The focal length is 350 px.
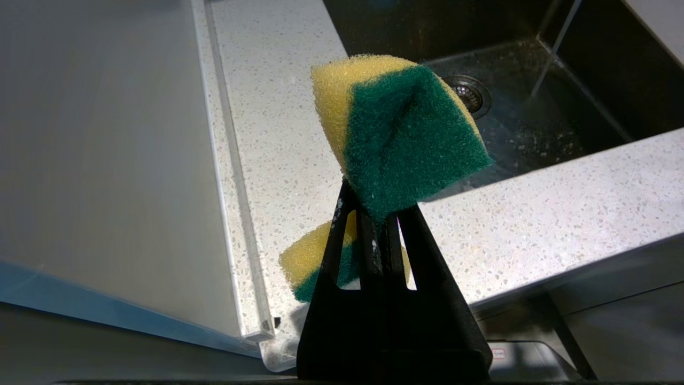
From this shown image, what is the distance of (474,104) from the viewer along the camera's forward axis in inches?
26.78

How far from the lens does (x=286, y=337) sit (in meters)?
0.278

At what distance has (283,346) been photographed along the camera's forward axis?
27.5cm

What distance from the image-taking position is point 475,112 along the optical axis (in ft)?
2.209

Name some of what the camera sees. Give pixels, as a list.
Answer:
- grey panel (107, 149)
- yellow-and-green sponge (401, 134)
